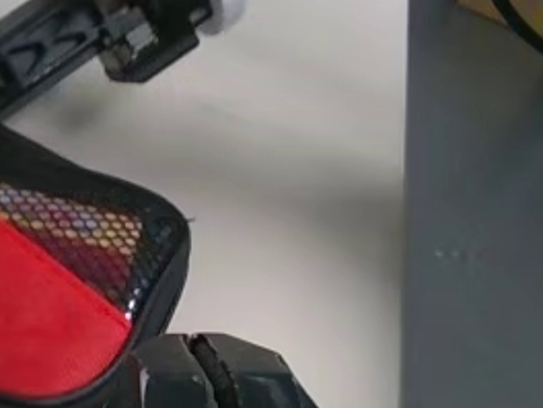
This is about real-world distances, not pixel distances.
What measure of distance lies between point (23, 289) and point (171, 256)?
1.96 inches

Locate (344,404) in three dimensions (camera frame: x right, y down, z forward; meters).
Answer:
(0.022, 0.063, 0.252)

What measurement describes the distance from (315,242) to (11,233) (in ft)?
0.412

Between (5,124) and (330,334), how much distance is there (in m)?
0.140

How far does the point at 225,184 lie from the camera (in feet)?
1.044

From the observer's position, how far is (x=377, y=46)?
0.489 metres

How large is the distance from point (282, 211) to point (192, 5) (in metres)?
0.087

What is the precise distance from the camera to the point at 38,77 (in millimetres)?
276

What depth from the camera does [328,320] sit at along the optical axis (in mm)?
281

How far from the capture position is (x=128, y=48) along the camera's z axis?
0.288 meters

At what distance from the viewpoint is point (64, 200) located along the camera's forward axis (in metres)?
0.247

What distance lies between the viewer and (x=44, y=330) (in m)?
0.207

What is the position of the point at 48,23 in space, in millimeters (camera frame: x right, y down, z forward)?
(-76, -61, 273)

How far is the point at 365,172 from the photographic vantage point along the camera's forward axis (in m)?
0.369

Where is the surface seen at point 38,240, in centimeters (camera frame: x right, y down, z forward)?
(-6.8, 1.0, 22.9)

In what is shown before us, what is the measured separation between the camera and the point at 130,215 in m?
0.251
